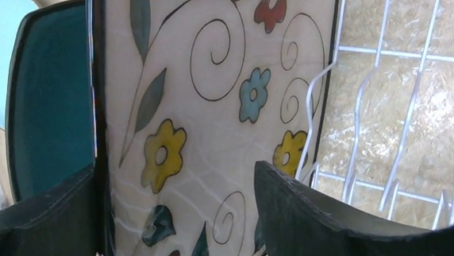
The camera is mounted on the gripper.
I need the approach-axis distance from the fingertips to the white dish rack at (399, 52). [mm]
129
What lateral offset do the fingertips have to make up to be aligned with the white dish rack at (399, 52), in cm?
right by 17.2
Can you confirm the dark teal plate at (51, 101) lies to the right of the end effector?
No
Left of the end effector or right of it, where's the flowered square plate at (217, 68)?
right
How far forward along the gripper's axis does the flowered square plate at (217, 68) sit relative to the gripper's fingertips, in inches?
1.3
